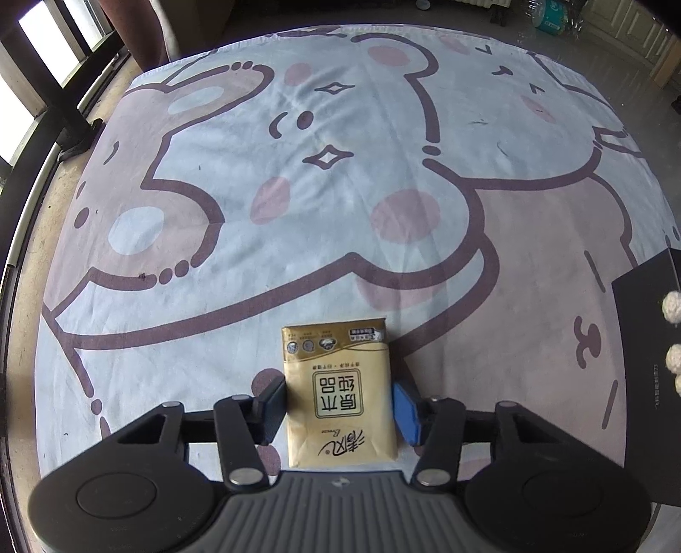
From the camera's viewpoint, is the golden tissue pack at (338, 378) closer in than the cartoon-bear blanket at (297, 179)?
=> yes
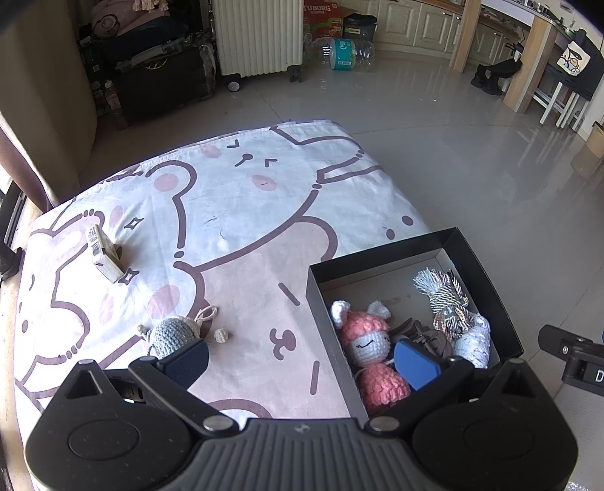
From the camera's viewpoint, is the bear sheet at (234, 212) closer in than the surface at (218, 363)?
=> no
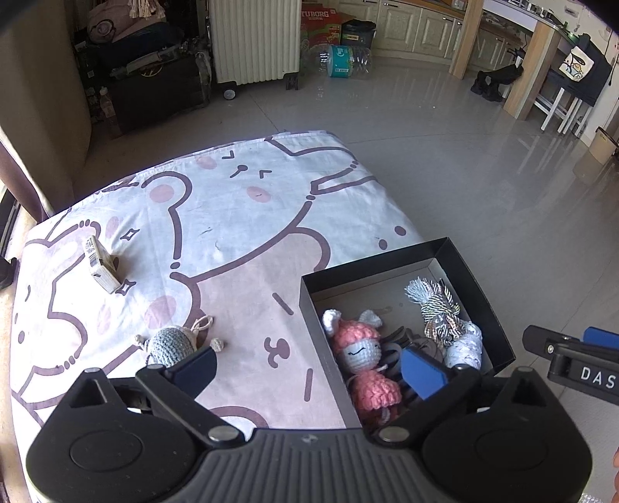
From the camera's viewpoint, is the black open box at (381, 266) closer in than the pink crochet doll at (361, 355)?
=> no
